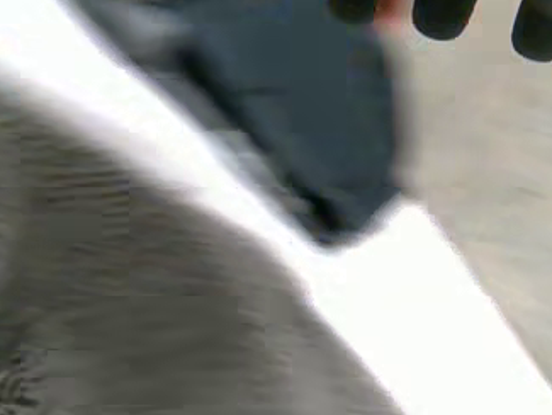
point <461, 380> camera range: 18.3 inches
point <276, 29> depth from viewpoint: 19.3 inches
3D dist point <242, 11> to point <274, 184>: 5.2 inches
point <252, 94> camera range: 17.9 inches
